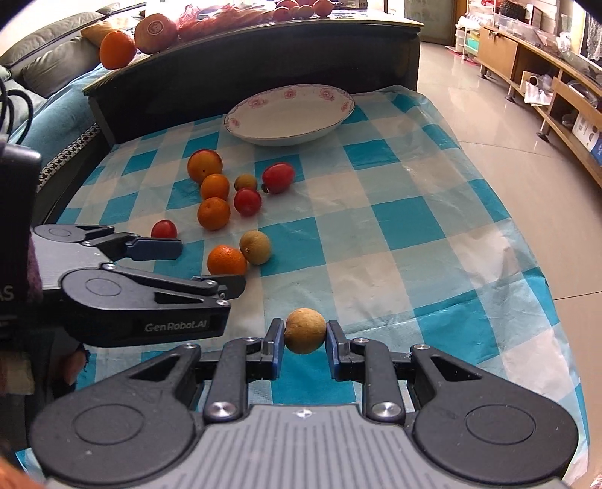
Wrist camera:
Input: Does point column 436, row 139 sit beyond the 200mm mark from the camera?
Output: Yes
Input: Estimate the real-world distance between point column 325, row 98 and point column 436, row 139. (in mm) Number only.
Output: 185
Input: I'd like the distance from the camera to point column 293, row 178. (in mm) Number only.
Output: 287
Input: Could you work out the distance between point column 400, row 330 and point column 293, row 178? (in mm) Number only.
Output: 186
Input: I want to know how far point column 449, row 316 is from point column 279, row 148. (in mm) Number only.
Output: 283
